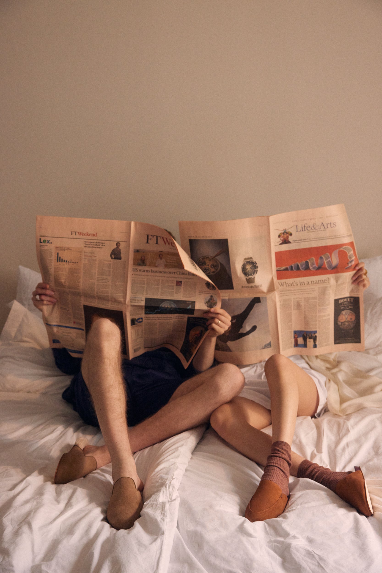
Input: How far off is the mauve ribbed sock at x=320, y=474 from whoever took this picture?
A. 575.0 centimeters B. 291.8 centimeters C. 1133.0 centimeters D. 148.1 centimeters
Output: D.
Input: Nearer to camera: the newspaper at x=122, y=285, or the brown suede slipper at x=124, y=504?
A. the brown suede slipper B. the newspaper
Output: A.
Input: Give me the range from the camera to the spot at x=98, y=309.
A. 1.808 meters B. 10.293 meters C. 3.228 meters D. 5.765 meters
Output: A.
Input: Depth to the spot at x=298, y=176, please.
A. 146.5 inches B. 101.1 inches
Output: B.
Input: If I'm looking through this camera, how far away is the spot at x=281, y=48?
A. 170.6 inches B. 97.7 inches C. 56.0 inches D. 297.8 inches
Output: B.
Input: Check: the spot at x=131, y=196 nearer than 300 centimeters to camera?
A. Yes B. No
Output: A.
